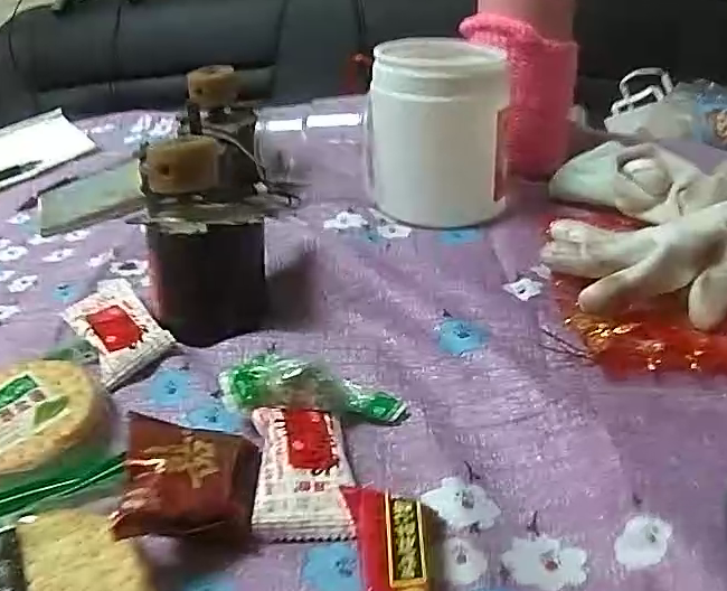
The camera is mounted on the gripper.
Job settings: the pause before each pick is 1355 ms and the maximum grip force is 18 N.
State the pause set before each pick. The pause before each pick is 1355 ms.
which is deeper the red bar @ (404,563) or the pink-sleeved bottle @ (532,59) the pink-sleeved bottle
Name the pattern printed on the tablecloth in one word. Flowers
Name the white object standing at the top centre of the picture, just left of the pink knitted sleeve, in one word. Jar
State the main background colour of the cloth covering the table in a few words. Light purple
